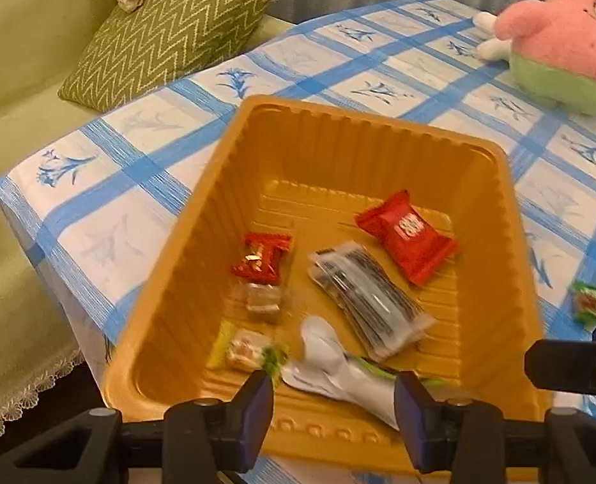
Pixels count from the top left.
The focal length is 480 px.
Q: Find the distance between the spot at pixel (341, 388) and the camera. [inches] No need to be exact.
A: About 10in.
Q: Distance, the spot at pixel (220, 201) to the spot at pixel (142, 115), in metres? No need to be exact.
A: Around 0.22m.
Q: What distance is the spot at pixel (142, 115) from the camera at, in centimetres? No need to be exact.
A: Somewhere near 45cm.
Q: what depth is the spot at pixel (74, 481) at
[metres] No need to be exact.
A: 0.06m, roughly.
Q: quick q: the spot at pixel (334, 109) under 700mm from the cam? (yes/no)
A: yes
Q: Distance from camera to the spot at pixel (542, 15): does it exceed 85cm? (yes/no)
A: no
